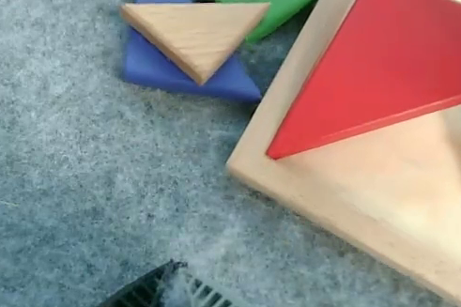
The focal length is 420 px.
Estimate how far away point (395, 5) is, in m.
0.138
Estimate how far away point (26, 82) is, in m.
0.143
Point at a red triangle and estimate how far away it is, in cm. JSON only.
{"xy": [411, 53], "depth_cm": 13.7}
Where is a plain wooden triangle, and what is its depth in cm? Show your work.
Pixel: (198, 35)
Edge pixels: (195, 4), (195, 81)
Size in the image = 81 - 4 = 77 px
True size ≈ 2.4 cm
Distance from the camera = focal length × true size / size in the image = 420 × 2.4 / 77 = 13.1 cm
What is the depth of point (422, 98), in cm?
13.5
